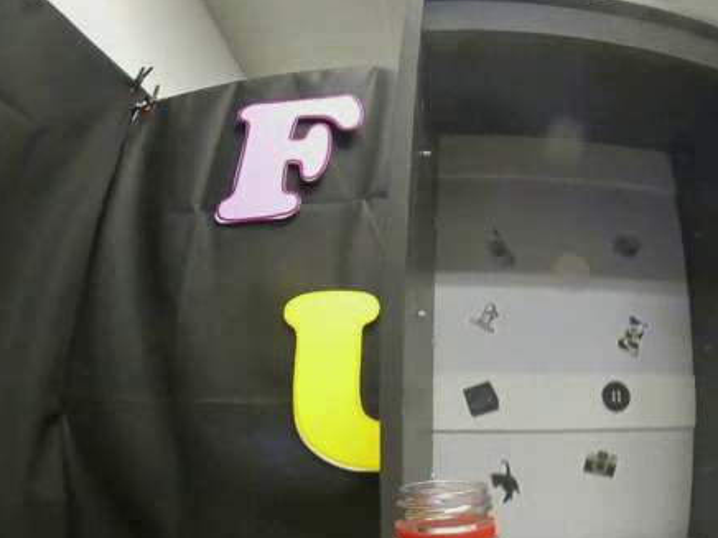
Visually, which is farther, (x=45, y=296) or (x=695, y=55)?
(x=45, y=296)

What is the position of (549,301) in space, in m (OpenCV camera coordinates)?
(0.251, 0.044, 0.663)

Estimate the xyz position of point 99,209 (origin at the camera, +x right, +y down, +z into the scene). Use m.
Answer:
(-0.641, -0.197, 1.186)

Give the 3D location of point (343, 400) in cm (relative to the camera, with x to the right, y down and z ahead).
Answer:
(-2.8, 23.3, 80.3)

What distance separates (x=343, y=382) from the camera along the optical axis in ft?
2.677

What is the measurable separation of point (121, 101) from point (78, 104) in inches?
7.23

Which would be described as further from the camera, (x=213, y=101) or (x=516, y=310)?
(x=213, y=101)

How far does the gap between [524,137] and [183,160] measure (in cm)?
76.6

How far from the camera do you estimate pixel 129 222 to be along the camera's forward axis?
1059 mm

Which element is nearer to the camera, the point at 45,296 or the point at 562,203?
the point at 562,203

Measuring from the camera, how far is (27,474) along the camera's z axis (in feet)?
2.687

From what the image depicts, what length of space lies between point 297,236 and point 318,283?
4.82 inches

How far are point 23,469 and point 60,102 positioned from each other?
36.97 inches

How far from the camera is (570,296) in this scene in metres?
0.661

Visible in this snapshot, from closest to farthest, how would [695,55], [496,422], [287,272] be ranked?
[695,55] → [496,422] → [287,272]

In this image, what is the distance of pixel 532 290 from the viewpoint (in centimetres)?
66.9

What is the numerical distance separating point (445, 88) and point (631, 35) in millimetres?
231

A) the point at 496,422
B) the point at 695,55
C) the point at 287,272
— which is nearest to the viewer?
the point at 695,55

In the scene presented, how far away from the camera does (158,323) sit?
3.096 ft

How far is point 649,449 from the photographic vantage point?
59.0 cm

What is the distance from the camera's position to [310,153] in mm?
1072

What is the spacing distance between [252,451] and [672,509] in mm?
664

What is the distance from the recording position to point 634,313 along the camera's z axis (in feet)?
2.116
